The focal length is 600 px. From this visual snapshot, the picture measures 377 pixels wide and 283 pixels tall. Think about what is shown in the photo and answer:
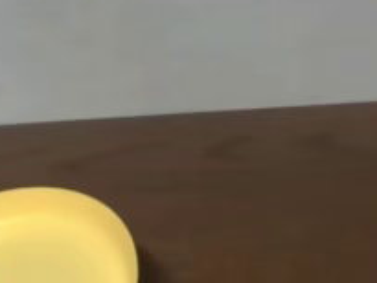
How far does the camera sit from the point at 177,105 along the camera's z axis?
0.627m

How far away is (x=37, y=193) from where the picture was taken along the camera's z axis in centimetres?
38.1

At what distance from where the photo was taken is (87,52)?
59.9 cm

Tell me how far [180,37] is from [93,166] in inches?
6.27

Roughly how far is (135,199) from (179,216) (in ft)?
0.150

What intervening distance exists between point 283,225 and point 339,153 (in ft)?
0.406

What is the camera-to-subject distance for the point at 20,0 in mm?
575

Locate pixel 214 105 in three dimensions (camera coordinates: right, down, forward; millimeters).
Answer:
(25, -36, 629)

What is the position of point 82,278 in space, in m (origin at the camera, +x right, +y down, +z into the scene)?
(-0.062, 0.080, 0.338)

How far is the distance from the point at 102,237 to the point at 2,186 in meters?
0.197

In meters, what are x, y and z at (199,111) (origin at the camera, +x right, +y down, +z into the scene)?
(0.010, -0.030, 0.630)

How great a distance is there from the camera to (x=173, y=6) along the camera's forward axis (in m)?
0.586

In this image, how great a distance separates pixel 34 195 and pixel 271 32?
0.315 m

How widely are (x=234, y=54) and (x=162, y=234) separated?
0.241m

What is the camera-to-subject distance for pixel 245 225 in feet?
1.444

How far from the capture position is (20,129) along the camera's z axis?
0.617m

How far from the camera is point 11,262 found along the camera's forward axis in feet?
1.183

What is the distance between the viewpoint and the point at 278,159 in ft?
1.746
